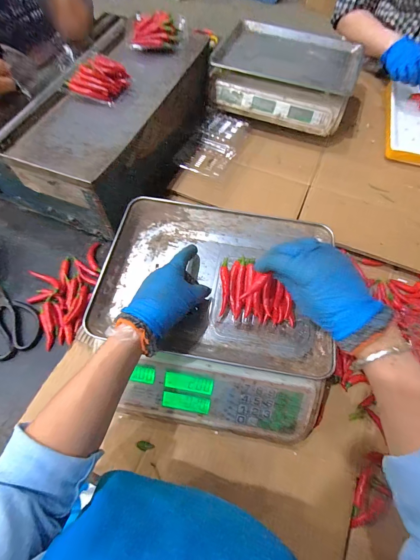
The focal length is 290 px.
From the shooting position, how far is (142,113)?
1.729 feet

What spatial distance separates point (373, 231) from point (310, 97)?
1.127 ft

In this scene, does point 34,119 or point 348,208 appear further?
point 348,208

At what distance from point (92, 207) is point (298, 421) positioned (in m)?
0.469

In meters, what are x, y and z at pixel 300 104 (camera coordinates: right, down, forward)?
(0.210, -0.408, 0.670)

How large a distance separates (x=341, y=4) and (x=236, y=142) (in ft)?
1.739

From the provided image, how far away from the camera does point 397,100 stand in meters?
0.729

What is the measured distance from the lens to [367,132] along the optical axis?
2.426 feet

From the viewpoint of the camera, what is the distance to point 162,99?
0.548 m

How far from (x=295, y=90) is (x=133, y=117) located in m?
0.399

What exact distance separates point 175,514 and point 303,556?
228 mm

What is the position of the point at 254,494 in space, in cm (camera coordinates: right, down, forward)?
(6.2, 29.7, 40.2)

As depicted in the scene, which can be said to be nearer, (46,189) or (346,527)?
(346,527)

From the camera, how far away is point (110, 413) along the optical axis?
31.7cm

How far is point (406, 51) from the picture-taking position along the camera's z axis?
2.238 ft

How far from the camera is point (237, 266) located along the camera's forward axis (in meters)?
0.419

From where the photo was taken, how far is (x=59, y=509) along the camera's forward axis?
0.270 m

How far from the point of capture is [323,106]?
65.6cm

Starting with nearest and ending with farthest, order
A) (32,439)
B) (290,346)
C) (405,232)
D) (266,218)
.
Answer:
(32,439), (290,346), (266,218), (405,232)

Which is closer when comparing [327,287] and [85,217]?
[327,287]

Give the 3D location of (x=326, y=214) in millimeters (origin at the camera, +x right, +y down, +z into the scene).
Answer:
(248, -138, 612)

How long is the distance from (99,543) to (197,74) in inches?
30.65

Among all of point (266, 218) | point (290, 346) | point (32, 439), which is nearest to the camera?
point (32, 439)
